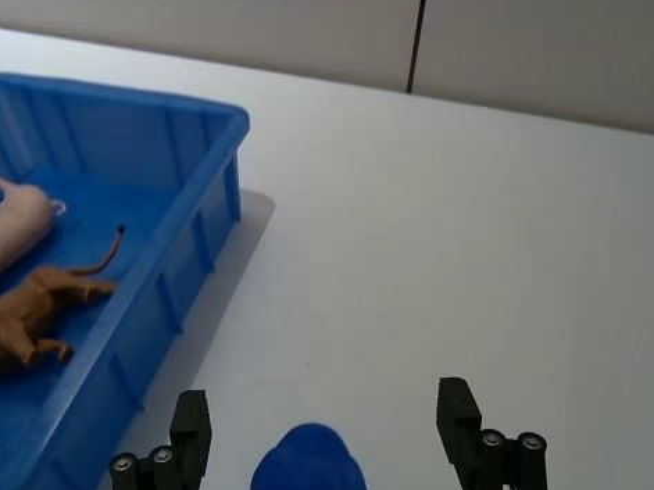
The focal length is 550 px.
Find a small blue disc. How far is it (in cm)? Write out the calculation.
Location: (310, 475)
Edges: (253, 477), (357, 464)
Apparent size = sqrt((357 - 253)^2 + (477 - 464)^2) = 105 px
Physical size ≈ 4.3 cm
Depth = focal length * physical size / apparent size = 550 * 4.3 / 105 = 22.5 cm
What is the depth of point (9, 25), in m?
0.541
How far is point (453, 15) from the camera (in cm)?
41.9
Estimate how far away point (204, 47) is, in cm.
49.9
